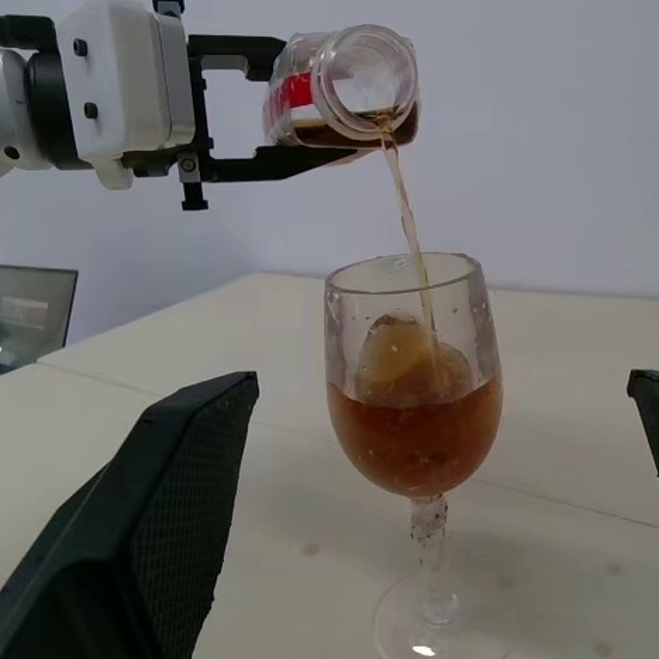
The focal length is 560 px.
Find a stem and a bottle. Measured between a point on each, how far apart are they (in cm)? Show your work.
Stem: pixel (430, 511), depth ≈ 25.3 cm
Bottle: pixel (342, 86), depth ≈ 19.8 cm
Gap in the image plane ≈ 17.4 cm
Depth gap = 25.3 − 19.8 = 5.5 cm
Total distance = √(gap in the image plane² + depth gap²) = √(17.4² + 5.5²) = 18.2 cm
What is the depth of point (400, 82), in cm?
20.1
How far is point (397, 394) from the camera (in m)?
0.205
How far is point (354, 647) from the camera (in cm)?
25.9
